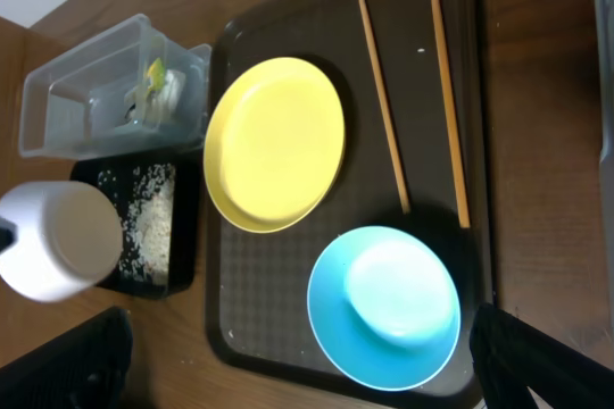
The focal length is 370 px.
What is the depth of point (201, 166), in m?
0.463
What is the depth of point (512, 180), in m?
0.274
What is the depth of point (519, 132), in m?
0.274
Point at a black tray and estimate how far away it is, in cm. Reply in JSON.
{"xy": [263, 341], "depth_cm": 38.8}
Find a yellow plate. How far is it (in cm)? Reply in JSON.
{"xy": [275, 136], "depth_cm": 40.2}
